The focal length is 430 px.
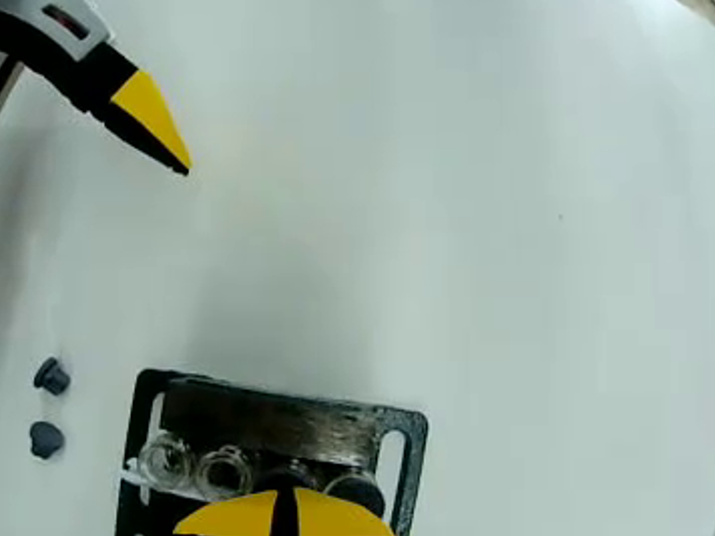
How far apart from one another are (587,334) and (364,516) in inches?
6.98

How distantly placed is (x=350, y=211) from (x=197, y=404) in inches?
4.87

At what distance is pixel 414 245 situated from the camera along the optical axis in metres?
0.218

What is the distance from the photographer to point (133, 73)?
14.9cm

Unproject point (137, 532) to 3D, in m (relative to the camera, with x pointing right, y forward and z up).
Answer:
(-0.100, 0.155, -0.128)

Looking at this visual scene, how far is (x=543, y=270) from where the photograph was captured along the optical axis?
221 mm

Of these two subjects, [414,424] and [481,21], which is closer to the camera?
[414,424]

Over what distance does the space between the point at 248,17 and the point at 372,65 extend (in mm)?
101

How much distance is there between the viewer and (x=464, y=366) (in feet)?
0.660

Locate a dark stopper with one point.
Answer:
(356, 492)

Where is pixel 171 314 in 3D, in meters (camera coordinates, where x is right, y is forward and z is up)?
(-0.091, 0.195, -0.023)

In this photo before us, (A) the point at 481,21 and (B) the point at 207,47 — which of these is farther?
(A) the point at 481,21

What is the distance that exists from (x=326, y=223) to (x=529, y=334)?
0.120 m

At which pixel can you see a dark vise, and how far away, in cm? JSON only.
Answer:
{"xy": [280, 410], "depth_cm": 14.7}

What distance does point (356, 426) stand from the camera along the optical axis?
0.148m

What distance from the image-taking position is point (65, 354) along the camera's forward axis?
0.182 m

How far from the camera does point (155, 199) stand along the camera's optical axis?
0.700 feet

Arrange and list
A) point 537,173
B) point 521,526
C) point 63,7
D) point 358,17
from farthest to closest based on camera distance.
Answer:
1. point 358,17
2. point 537,173
3. point 521,526
4. point 63,7

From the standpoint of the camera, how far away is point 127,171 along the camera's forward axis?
21.8cm
